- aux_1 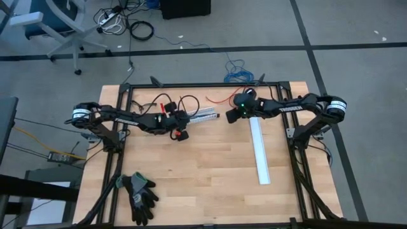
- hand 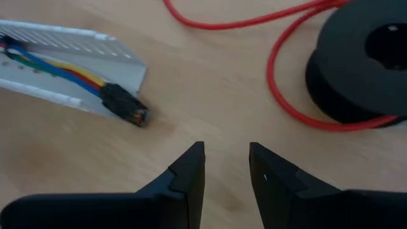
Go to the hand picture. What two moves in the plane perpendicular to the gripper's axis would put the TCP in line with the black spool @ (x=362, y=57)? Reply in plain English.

Slide 6.4 centimetres right and 4.7 centimetres up.

